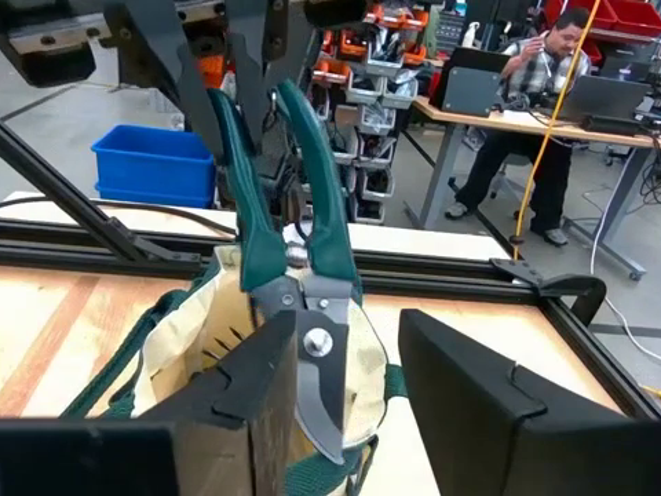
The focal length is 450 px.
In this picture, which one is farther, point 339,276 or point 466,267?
point 466,267

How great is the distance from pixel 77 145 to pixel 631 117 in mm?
3131

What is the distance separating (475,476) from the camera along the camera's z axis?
0.070m

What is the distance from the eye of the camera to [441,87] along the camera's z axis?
1.997m

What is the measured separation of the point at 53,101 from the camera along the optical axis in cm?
346.5

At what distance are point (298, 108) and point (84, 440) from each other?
0.560ft

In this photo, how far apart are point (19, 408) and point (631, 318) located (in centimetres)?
257.2

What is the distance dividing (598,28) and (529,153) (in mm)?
2676

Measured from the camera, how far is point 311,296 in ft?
0.611

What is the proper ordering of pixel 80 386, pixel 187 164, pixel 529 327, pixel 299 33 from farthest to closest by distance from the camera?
pixel 187 164 → pixel 529 327 → pixel 80 386 → pixel 299 33

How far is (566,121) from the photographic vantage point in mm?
2176

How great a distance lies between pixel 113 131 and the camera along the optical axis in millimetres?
2136

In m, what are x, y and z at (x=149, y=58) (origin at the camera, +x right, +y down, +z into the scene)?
(-0.080, -0.083, 0.191)

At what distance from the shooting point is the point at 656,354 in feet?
6.644

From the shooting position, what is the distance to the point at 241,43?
7.70 inches

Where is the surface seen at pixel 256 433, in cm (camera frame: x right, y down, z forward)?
(-1.0, 2.5, 6.0)

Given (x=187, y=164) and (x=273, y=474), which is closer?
(x=273, y=474)

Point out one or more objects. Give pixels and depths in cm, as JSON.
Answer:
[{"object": "desk", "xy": [526, 121], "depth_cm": 206.5}]
